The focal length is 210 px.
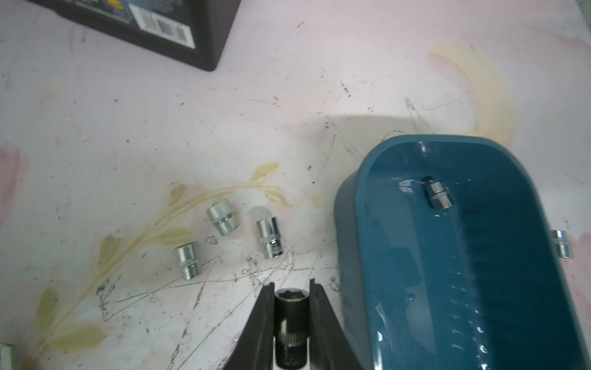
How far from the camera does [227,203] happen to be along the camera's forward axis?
0.166 meters

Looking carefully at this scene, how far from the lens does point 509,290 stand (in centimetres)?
17.9

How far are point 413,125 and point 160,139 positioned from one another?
262 millimetres

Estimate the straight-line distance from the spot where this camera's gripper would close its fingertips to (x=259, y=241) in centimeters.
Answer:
8.6

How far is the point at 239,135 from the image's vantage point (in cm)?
19.2

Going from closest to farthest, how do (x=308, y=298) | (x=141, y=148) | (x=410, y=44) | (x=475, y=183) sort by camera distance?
(x=308, y=298)
(x=141, y=148)
(x=475, y=183)
(x=410, y=44)

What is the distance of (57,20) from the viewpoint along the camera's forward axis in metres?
0.177

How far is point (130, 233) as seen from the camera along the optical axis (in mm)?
157

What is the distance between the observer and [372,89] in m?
0.239

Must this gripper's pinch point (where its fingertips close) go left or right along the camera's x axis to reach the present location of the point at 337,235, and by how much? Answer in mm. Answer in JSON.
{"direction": "right", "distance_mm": 41}

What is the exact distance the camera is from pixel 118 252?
0.503 ft

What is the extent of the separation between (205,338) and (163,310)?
36mm

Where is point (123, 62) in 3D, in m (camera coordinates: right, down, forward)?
(-0.148, -0.097, 0.182)

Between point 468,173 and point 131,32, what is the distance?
12.30 inches

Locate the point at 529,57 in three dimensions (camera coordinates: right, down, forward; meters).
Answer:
(0.369, -0.178, 0.320)

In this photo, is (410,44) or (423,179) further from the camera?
(410,44)

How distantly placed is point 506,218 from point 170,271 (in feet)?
0.927

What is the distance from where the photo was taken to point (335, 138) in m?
0.214

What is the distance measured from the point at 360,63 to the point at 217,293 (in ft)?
0.866

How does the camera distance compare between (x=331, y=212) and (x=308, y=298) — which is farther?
(x=331, y=212)

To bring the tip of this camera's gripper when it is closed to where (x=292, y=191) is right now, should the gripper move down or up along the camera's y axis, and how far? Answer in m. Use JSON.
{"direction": "up", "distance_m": 0.040}

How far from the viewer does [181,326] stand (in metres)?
0.153

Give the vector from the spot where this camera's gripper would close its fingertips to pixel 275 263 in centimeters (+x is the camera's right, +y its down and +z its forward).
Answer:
(-1.4, 1.6, 8.1)

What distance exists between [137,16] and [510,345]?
387mm

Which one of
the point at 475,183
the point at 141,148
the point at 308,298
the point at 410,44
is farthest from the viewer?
the point at 410,44

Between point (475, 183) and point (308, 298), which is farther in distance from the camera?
point (475, 183)

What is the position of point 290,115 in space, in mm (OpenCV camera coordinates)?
(-1, -61, 208)
